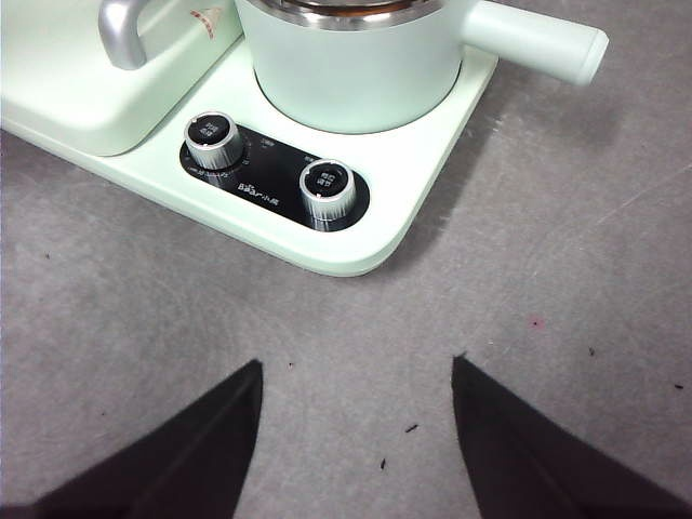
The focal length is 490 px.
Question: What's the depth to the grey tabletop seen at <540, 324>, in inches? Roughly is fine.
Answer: 13 in.

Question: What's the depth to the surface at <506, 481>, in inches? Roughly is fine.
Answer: 3 in.

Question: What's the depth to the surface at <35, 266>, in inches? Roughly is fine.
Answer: 14 in.

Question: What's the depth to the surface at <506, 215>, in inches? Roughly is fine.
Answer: 14 in.

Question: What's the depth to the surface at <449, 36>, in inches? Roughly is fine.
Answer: 11 in.

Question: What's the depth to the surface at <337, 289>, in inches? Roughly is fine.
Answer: 13 in.

